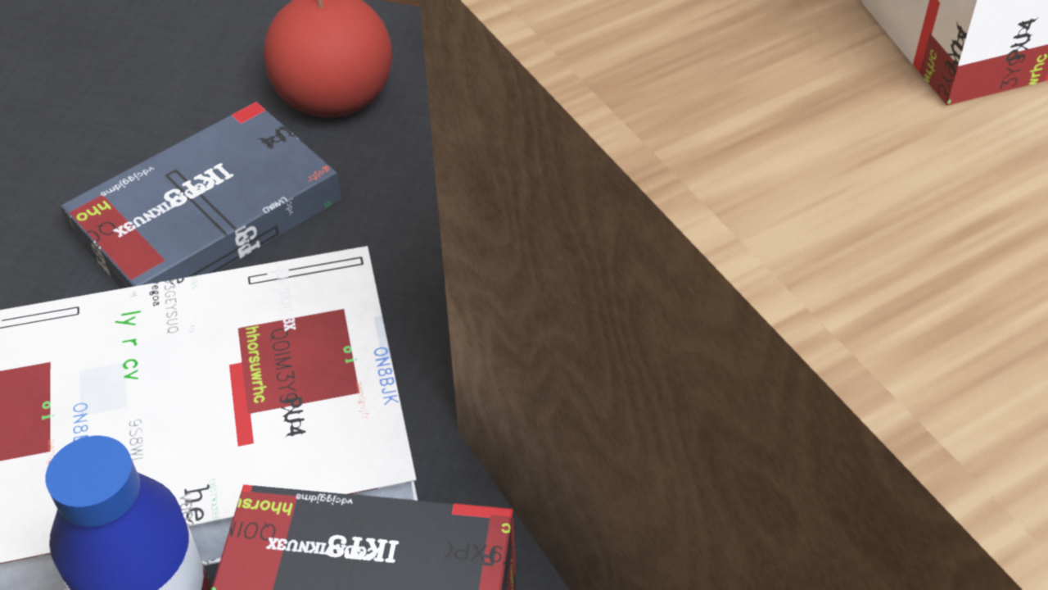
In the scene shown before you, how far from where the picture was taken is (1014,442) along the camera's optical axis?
310 millimetres

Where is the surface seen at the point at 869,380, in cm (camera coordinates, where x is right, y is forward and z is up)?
(8.2, 32.2, -2.0)

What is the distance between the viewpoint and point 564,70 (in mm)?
398

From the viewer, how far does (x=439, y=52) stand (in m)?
0.456

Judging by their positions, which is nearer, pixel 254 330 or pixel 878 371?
pixel 878 371

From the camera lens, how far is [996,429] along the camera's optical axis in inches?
12.30

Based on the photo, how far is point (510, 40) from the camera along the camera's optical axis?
408 millimetres

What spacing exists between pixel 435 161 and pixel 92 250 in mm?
281

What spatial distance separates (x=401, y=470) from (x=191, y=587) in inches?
4.17

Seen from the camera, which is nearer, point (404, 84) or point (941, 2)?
point (941, 2)

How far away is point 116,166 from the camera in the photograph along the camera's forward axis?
0.764 metres

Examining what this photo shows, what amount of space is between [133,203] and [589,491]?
33.4 cm

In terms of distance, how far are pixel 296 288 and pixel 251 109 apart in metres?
0.153

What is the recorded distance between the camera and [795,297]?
1.113ft

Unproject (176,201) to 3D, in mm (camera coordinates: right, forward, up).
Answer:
(-184, 714, 50)

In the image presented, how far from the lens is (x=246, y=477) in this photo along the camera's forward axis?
58.5 cm

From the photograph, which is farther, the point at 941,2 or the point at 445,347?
the point at 445,347
